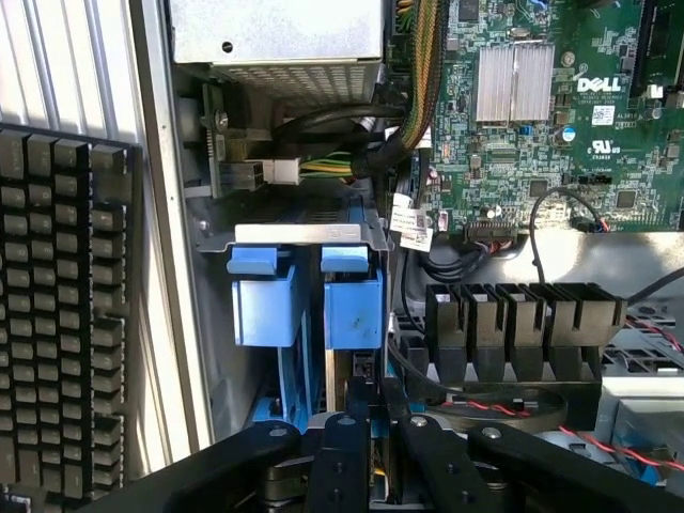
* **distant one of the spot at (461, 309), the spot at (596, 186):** the spot at (596, 186)
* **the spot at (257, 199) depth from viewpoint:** 20.5 centimeters
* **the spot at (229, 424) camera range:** 19.3 centimeters
